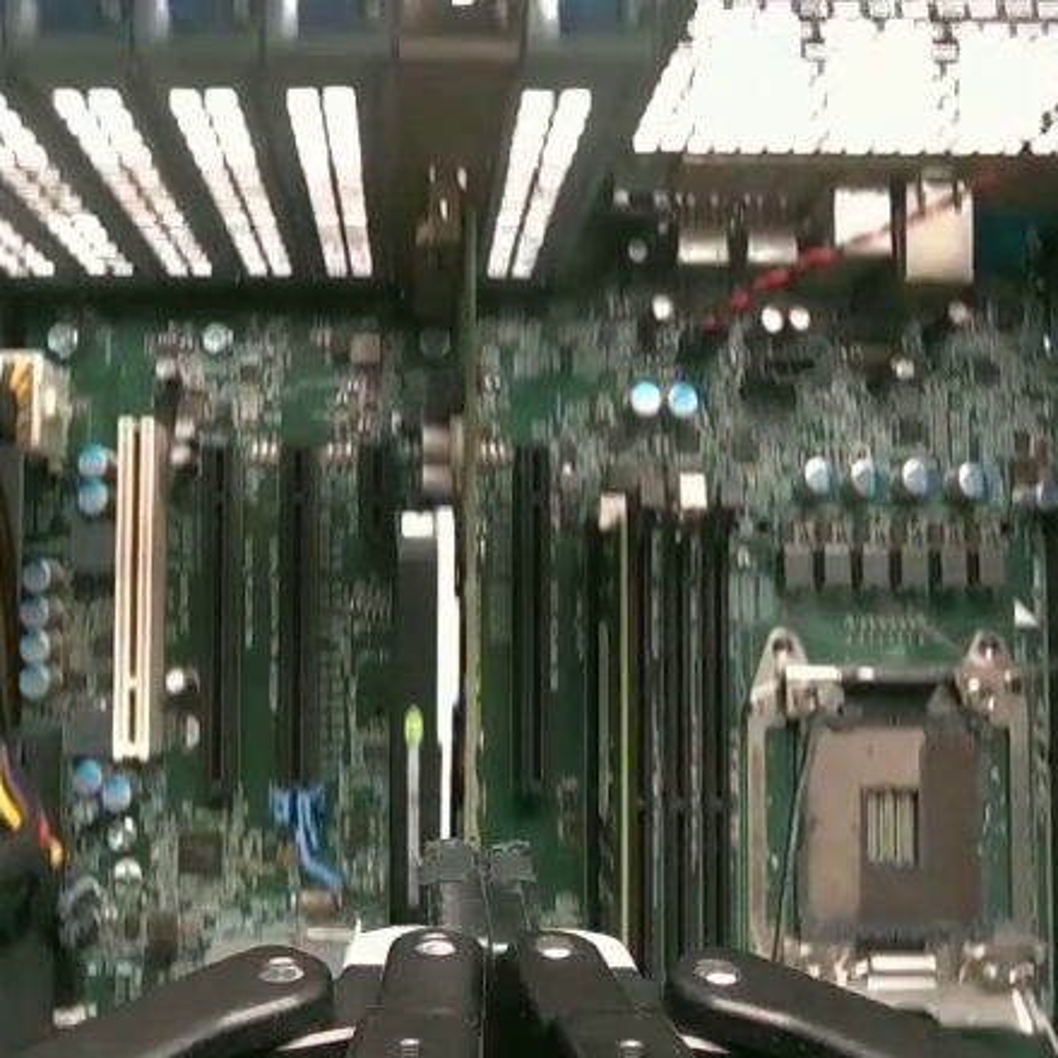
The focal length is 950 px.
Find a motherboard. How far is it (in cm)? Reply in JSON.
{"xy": [746, 650], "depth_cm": 25.1}
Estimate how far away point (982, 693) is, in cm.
24.8
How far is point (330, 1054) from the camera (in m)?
0.096
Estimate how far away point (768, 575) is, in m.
0.253
